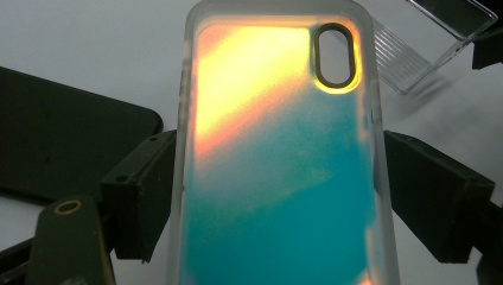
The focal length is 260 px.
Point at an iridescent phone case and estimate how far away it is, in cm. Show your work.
Position in the image: (279, 160)
Opposite edges: (177, 142), (383, 142)
Span in pixels = 383 - 177 = 206 px
Physical span ≈ 6.6 cm
Depth = focal length * physical span / span in pixels = 260 * 6.6 / 206 = 8.3 cm
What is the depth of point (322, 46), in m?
0.285
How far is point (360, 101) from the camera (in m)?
0.082
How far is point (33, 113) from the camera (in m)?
0.156
